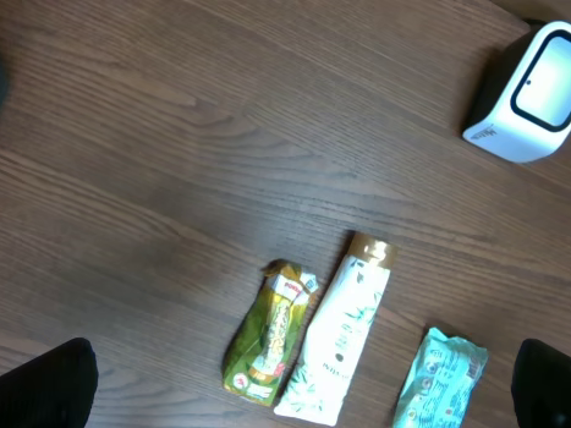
The width of the green packet near (259, 352) is 56 millimeters.
Physically, the green packet near (259, 352) is about 136 millimeters in length.
The green packet near (259, 352) lies at roughly 380 millimeters from the camera.
